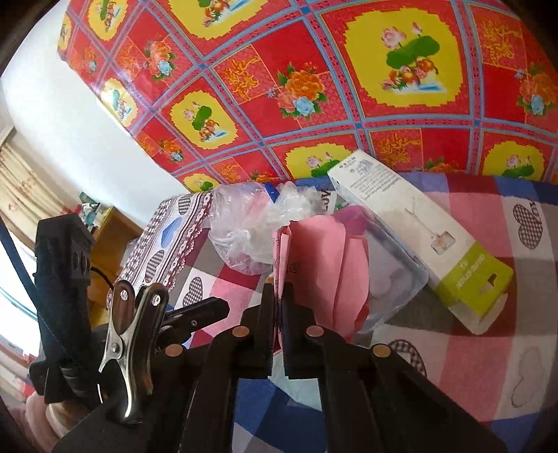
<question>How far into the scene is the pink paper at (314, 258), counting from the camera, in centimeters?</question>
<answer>12</answer>
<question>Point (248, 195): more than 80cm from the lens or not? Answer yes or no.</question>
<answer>no</answer>
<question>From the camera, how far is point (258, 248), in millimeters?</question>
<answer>261</answer>
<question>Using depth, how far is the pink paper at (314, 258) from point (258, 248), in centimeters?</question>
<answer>15</answer>
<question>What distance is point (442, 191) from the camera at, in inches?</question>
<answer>8</answer>
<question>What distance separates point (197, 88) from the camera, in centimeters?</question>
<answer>23</answer>
